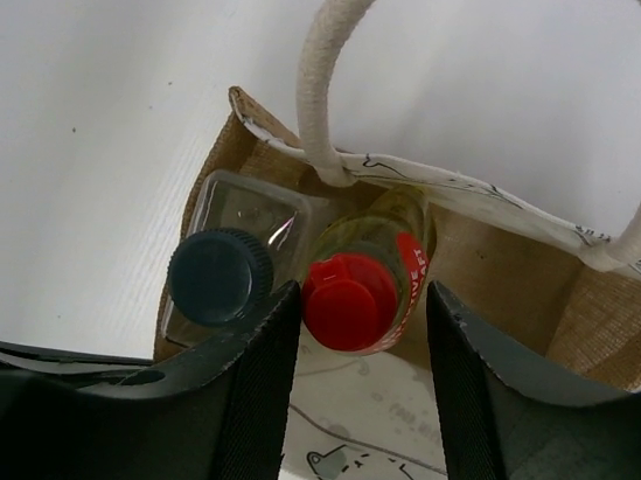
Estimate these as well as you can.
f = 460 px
Of the bag located at (x=579, y=294) and the yellow bottle located at (x=364, y=283), nearest the camera position is the yellow bottle.
A gripper closing on the red cap located at (x=352, y=303) needs an opening of about 2.7 centimeters.
